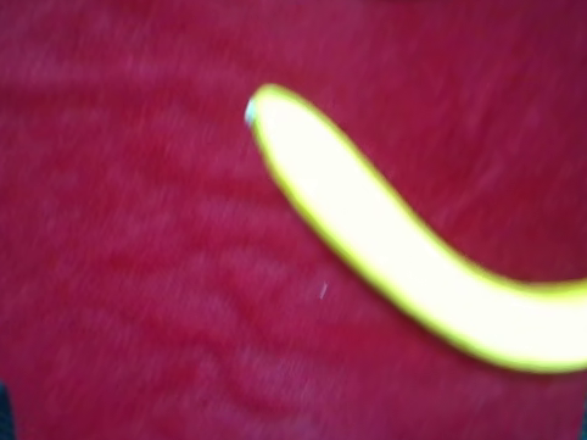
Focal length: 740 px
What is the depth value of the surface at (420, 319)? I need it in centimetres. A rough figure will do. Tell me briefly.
The depth of the surface at (420, 319) is 33cm.
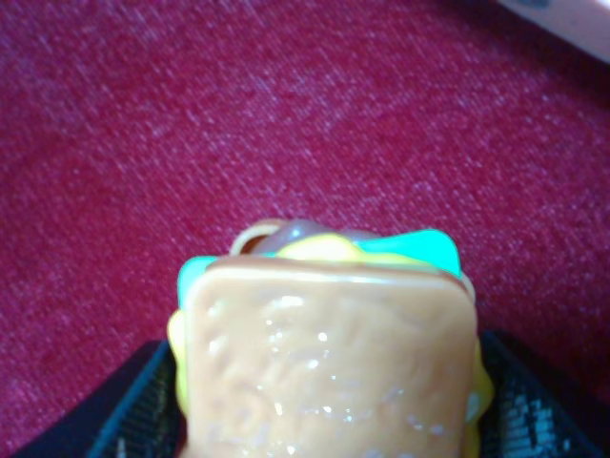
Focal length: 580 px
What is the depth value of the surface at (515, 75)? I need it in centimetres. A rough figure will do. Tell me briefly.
The depth of the surface at (515, 75) is 11cm.
